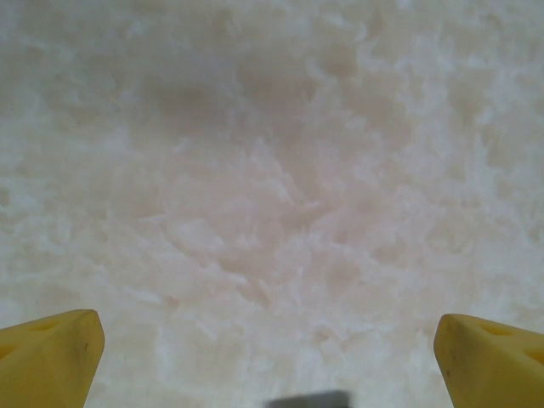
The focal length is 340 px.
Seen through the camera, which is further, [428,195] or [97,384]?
[428,195]

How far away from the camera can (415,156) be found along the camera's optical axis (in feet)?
1.002

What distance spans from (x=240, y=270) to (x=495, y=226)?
0.240 metres

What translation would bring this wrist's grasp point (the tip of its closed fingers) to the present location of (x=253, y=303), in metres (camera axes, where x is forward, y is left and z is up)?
(0.170, 0.011, -0.042)

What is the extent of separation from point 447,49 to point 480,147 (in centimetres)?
10.2

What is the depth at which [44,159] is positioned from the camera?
0.827 ft

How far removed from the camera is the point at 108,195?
0.256m

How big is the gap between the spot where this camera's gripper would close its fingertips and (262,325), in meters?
0.179

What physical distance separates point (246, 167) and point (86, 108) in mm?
135

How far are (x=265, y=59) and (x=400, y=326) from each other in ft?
0.849

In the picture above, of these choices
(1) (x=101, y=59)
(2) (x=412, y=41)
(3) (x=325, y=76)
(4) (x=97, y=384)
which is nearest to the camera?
(4) (x=97, y=384)

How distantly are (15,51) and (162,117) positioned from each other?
4.83 inches

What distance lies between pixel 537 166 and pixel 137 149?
376 millimetres

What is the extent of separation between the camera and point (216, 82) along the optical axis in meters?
0.283

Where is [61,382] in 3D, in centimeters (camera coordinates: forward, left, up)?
(7.8, 4.9, -4.2)

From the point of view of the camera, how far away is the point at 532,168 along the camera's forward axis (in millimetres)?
325

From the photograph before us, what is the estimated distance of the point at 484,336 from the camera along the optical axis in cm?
7.6

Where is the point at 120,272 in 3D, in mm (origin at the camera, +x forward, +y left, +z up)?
(251, 110, -49)

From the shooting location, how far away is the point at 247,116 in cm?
28.4

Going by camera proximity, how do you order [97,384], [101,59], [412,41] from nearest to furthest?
1. [97,384]
2. [101,59]
3. [412,41]

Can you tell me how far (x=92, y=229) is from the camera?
251 mm

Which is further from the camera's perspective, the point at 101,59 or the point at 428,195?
the point at 428,195

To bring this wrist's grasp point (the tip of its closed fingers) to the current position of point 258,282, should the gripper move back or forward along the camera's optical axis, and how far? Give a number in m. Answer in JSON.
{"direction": "forward", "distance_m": 0.173}

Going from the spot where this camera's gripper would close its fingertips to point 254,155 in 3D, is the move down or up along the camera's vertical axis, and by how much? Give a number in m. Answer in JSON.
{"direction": "up", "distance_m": 0.077}

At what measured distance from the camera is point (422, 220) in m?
0.298

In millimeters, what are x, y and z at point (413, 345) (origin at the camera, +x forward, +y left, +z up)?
(281, -125, -118)
